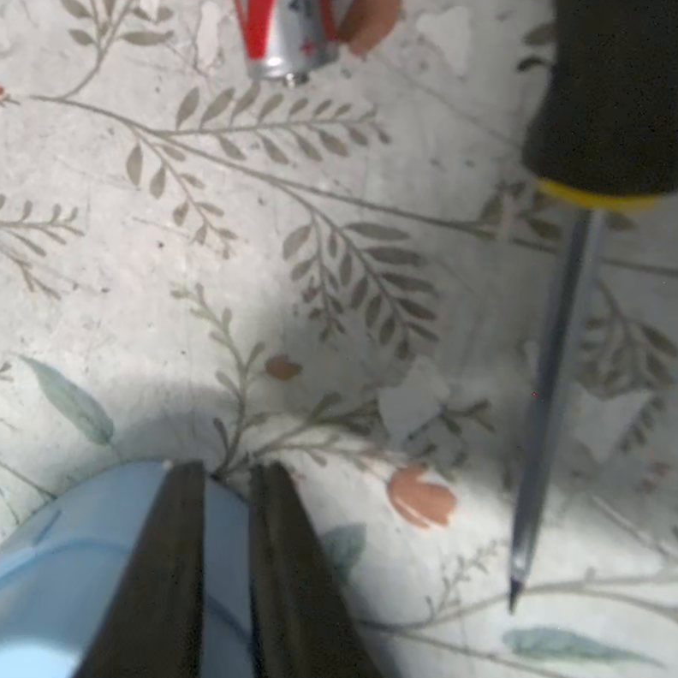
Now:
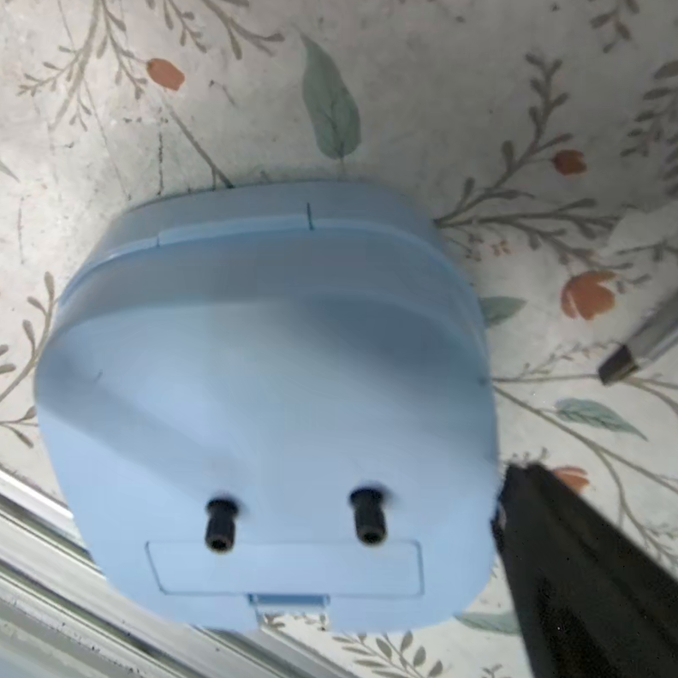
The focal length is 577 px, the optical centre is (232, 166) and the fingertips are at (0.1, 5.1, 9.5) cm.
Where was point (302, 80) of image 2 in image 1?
[41, 390]
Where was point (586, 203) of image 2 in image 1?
[332, 399]
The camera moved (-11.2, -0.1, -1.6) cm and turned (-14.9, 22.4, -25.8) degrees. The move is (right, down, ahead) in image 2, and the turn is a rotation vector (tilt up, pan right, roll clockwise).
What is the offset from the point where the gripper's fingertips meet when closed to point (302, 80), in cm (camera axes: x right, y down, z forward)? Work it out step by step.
Match in image 1: (41, 390)
Lens distortion: small
With the camera's turn undone = (41, 390) rotated by (14.9, -22.4, 25.8) degrees = (-308, 87)
Disparity in x = -308 − 302 = -610 px
Pixels from centre = -308 − 232 = -540 px
Depth = (focal length × move right − pixels from centre × move ahead) ÷ disparity = (577 × (-11.2) − (-540) × (-1.6)) ÷ (-610) = (-6462.4 − 864) ÷ (-610) = -7326.4 ÷ (-610) = 12.0 cm
Right of the camera = (x − centre x) × depth ÷ focal length = (302 − 232) × 12.0 ÷ 577 = 1.5 cm
Down from the camera = (y − centre y) × depth ÷ focal length = (80 − 166) × 12.0 ÷ 577 = -1.8 cm
Offset = (right, down, depth) − fingertips = (1.5, -1.8, 12.0) − (0.1, 5.1, 9.5) = (1.4, -6.9, 2.5) cm
Between the fingers? no
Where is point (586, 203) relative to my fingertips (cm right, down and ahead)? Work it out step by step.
Match in image 1: (332, 399)
Lens distortion: small
With the camera's turn undone = (332, 399) rotated by (14.9, -22.4, 25.8) degrees = (34, 215)
Disparity in x = 34 − 586 = -552 px
Pixels from centre = 34 − 232 = -198 px
Depth = (focal length × move right − pixels from centre × move ahead) ÷ disparity = (577 × (-11.2) − (-198) × (-1.6)) ÷ (-552) = (-6462.4 − 316.8) ÷ (-552) = -6779.2 ÷ (-552) = 12.3 cm
Right of the camera = (x − centre x) × depth ÷ focal length = (586 − 232) × 12.3 ÷ 577 = 7.5 cm
Down from the camera = (y − centre y) × depth ÷ focal length = (203 − 166) × 12.3 ÷ 577 = 0.8 cm
Offset = (right, down, depth) − fingertips = (7.5, 0.8, 12.3) − (0.1, 5.1, 9.5) = (7.4, -4.3, 2.8) cm
Between the fingers? no
